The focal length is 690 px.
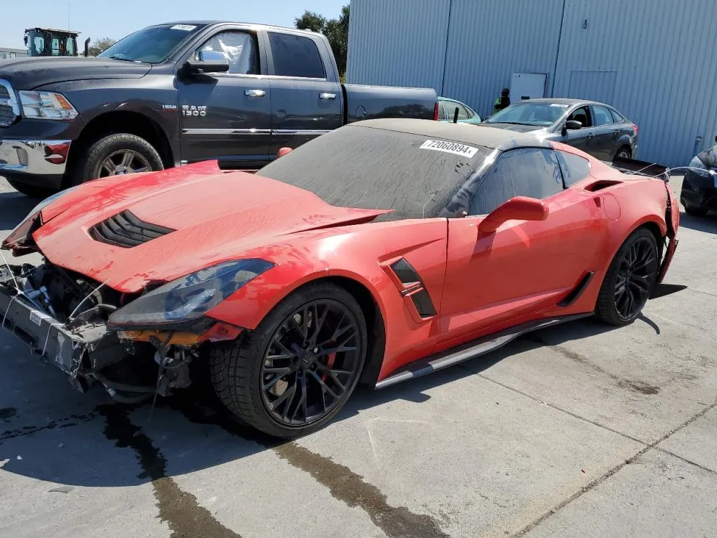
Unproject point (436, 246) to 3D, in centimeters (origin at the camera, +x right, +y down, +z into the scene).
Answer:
(39, -11, 345)

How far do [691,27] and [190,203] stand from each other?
17.2 metres

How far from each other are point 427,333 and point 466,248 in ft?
1.58

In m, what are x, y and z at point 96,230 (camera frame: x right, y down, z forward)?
(-1.32, -0.19, 3.42)

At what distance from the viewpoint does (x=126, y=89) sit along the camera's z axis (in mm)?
6484

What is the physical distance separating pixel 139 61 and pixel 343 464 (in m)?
5.48

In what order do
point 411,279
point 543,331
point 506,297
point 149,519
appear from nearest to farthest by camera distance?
point 149,519 → point 411,279 → point 506,297 → point 543,331

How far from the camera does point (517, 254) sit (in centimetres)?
390

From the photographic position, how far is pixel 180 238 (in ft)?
10.5

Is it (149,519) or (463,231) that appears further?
(463,231)

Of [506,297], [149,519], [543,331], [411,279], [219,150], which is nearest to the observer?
[149,519]

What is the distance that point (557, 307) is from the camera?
445 centimetres

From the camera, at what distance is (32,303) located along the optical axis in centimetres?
305

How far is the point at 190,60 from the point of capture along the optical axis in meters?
6.77

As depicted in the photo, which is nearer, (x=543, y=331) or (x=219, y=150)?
(x=543, y=331)

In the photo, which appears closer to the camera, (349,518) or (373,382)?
(349,518)

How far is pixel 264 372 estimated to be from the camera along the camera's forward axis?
2.86 metres

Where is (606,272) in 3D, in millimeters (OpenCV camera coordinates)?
(1671, 23, 4730)

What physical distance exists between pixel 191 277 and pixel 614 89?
18095mm

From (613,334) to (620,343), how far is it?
185 millimetres

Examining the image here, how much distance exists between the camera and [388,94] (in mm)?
8391

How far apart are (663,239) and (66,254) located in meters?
4.20

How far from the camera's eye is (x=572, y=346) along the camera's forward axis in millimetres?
4655
